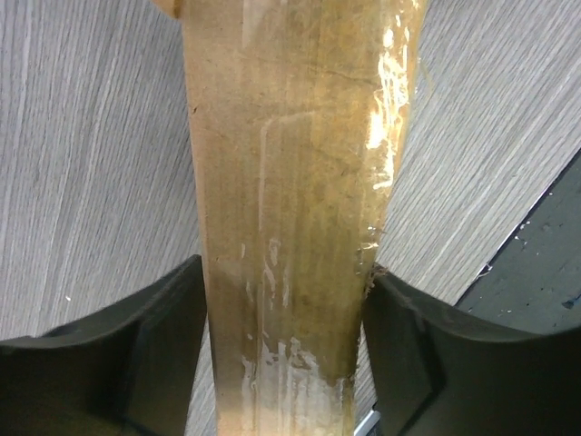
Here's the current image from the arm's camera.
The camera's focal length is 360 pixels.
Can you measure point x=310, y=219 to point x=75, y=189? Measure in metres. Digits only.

0.155

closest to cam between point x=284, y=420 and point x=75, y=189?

point x=284, y=420

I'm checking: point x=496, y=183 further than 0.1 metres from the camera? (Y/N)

Y

